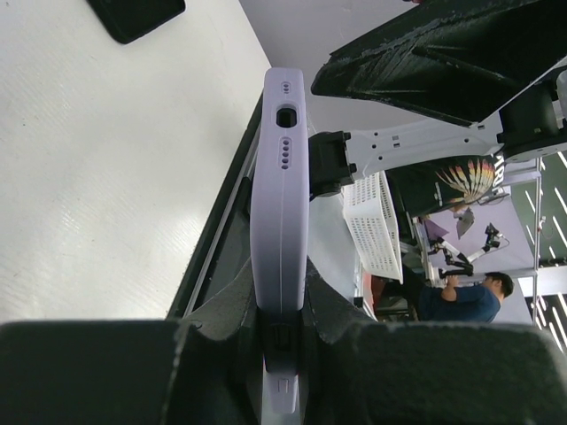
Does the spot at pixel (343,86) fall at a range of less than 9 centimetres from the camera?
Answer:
no
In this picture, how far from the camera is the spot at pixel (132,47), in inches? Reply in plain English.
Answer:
The spot at pixel (132,47) sits 14.1 inches from the camera.
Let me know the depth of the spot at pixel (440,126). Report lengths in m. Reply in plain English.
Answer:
The estimated depth of the spot at pixel (440,126) from the camera is 0.450 metres.
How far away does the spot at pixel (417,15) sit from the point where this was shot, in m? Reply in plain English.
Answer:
In this image, the depth of the spot at pixel (417,15) is roughly 0.109 metres.
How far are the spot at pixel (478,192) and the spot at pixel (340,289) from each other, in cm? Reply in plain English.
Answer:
The actual distance between the spot at pixel (478,192) and the spot at pixel (340,289) is close to 139.4 centimetres.
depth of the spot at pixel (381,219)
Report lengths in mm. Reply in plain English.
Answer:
Looking through the camera, the spot at pixel (381,219) is about 838 millimetres away.
